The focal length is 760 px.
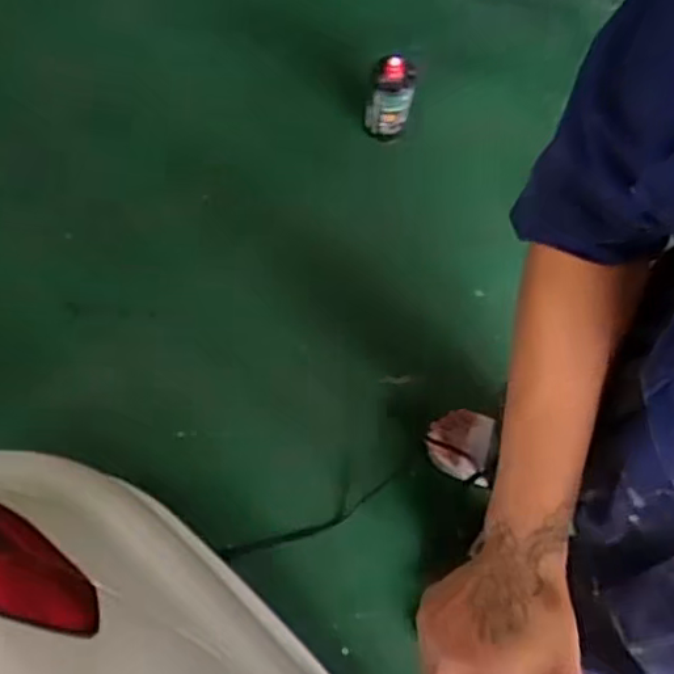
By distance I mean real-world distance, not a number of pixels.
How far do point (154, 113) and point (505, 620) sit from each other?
4.325ft

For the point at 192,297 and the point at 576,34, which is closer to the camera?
the point at 192,297

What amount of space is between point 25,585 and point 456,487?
0.96 m

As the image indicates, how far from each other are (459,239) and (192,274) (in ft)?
1.74

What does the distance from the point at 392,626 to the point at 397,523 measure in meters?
0.17

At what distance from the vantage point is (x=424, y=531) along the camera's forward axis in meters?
1.40

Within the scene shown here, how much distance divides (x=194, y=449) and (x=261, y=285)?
33.7 cm

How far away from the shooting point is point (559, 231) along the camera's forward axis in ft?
1.47

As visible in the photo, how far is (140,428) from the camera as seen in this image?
1406 mm

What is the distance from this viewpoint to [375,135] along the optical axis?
152.7 centimetres

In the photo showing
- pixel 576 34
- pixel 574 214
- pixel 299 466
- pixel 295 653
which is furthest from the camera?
pixel 576 34

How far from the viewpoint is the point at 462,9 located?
1561 mm

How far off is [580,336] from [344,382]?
996 mm

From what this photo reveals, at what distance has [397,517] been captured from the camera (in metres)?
1.40

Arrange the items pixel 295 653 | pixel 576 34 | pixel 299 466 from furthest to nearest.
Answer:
pixel 576 34
pixel 299 466
pixel 295 653

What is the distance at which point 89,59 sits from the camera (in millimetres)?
1446

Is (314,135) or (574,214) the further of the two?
(314,135)

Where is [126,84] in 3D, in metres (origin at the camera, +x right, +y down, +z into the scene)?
(-0.425, -0.509, 1.490)

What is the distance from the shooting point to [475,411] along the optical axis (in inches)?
55.63

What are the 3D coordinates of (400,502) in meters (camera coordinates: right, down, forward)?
(0.115, 0.301, 1.405)

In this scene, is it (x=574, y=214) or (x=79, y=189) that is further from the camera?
(x=79, y=189)

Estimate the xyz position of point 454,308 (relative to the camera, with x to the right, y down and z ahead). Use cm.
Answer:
(22.5, -5.5, 146.9)

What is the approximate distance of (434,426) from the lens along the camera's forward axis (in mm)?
1412
